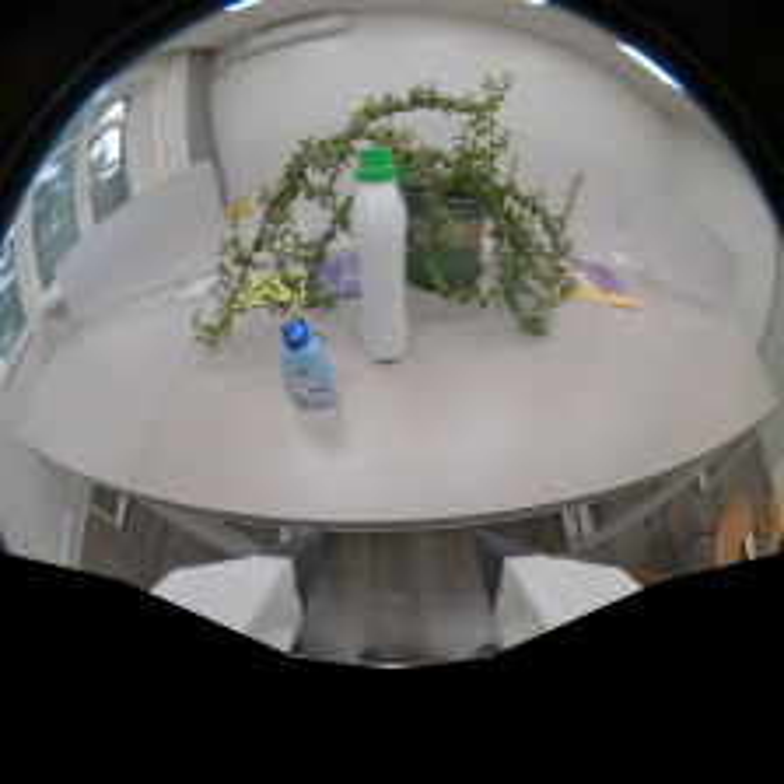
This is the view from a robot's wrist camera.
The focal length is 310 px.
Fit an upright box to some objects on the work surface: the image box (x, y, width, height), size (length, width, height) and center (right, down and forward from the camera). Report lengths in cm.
- blue soap bottle: [280, 322, 56, 88], [5.1, 2.0, 10.9], [-8.7, -1.8, 30.8] cm

